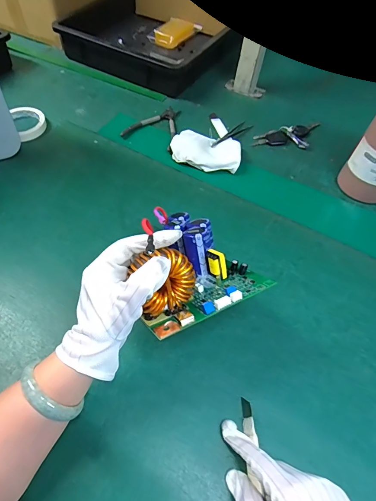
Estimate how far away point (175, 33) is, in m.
0.85
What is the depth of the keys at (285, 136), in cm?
63.2
